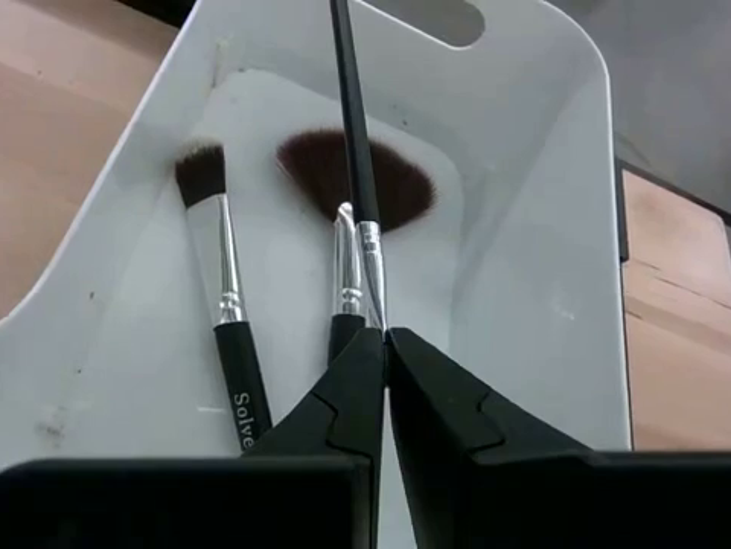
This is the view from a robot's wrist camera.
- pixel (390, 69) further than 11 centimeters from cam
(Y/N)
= Y
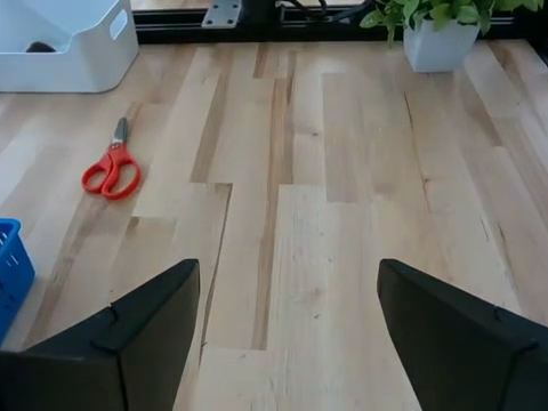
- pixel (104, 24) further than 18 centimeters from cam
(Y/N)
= Y
